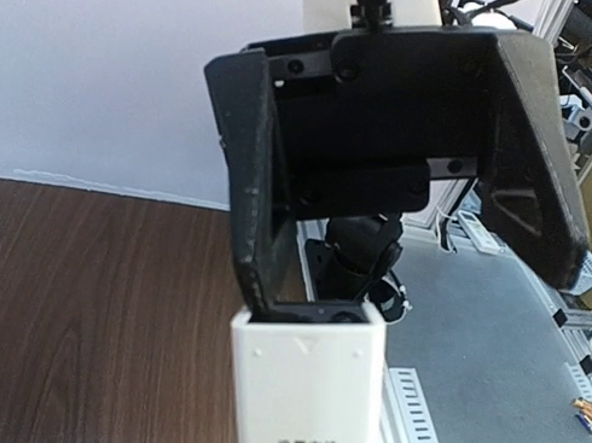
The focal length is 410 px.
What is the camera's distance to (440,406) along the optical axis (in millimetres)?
435

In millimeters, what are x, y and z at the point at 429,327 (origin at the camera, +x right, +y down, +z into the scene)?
(189, 148, 540)

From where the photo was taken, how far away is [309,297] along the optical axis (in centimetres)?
52.6

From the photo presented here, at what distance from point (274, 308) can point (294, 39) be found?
0.10 m

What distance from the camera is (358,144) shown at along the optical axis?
0.14m

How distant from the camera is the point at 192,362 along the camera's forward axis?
39.8 centimetres

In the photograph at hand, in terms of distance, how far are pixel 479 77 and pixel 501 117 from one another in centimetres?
1.6

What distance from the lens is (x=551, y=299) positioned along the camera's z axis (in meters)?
0.70

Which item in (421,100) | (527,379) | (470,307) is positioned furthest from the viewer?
(470,307)

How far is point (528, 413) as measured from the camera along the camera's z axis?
0.46 m

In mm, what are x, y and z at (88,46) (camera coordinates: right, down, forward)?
(-288, -250, 486)

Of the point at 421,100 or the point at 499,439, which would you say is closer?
the point at 421,100

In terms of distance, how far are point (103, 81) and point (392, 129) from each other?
52.0 centimetres

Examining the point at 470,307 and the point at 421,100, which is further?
the point at 470,307

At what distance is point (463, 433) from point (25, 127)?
75.4 centimetres

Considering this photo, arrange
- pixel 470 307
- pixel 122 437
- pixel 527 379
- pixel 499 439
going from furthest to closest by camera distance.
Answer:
pixel 470 307 → pixel 527 379 → pixel 499 439 → pixel 122 437

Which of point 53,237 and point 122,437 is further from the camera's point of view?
point 53,237

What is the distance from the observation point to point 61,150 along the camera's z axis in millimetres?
568

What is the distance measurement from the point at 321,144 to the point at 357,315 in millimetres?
82

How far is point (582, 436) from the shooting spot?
1.443 ft

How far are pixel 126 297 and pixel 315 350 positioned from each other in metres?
0.42

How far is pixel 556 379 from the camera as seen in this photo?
0.52 m

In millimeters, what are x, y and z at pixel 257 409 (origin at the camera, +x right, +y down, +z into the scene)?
(-7, 35, 71)
